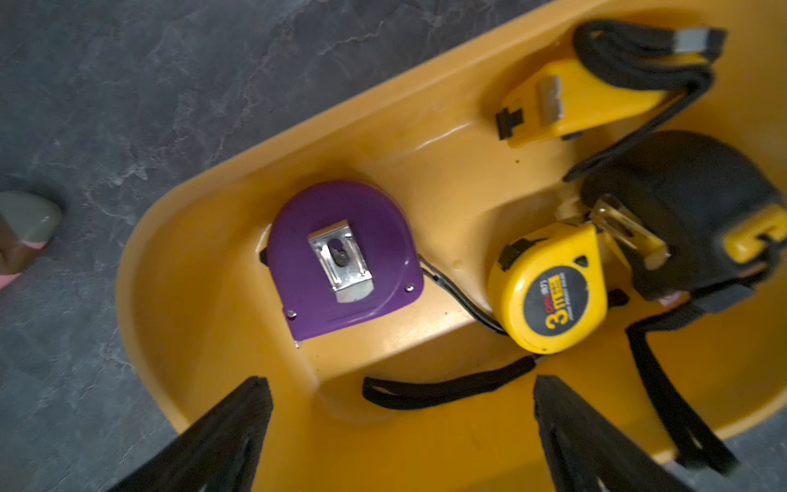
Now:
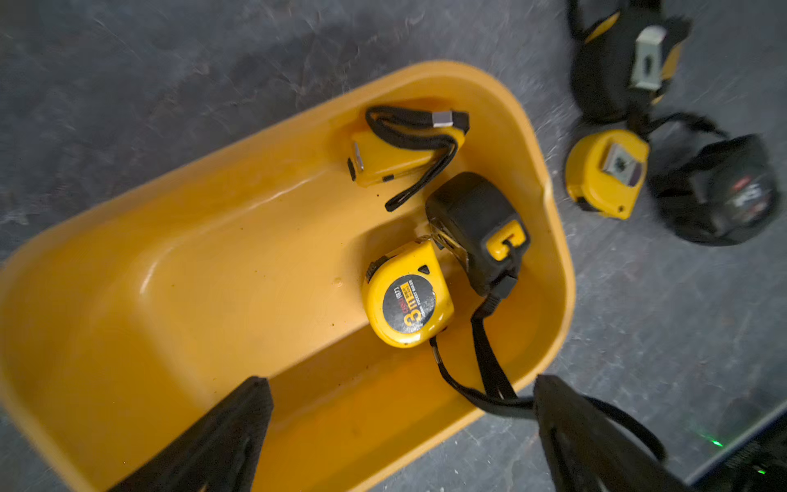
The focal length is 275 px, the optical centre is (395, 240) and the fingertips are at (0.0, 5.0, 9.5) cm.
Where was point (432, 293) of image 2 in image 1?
[585, 291]
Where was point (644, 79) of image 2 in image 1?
out of view
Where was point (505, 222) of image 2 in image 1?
[761, 206]
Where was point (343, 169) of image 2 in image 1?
[488, 123]
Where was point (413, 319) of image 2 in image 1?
[557, 321]
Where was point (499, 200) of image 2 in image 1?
[749, 173]
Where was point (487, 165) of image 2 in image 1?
[715, 120]
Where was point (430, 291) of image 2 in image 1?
[583, 289]
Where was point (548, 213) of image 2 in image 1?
out of view
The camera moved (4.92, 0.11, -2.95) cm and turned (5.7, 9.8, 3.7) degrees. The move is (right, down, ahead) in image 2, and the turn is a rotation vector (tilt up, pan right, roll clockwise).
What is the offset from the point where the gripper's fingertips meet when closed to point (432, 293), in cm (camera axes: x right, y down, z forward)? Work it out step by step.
In image 1: (585, 291)
Lens distortion: small
Corrected for the turn = (585, 291) rotated by (-5.7, -9.8, -3.7) degrees = (529, 303)
Parallax in x = 529 - 432 = 97 px
Pixels from centre = 529 - 395 = 134 px
Depth = (focal length · move right - pixels from centre · move ahead) / parallax = (275 · 4.92 - 134 · (-2.95)) / 97 = (1353 - (-395.3)) / 97 = 1748.3 / 97 = 18.0 cm
Right of the camera ≈ 2.4 cm
Down from the camera ≈ 3.2 cm
From the fingertips = (right, down, depth) - fingertips = (2.4, 3.2, 18.0) - (0.0, 5.0, 9.5) = (2.4, -1.8, 8.5) cm
Between the fingers? no
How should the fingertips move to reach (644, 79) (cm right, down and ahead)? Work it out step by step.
In image 1: out of view, so can't triangulate
Estimated depth ≈ 18.1 cm
Right of the camera ≈ 16.4 cm
Down from the camera ≈ -9.9 cm
From the fingertips = (right, down, depth) - fingertips = (16.4, -9.9, 18.1) - (0.0, 5.0, 9.5) = (16.4, -14.9, 8.6) cm
Between the fingers? no
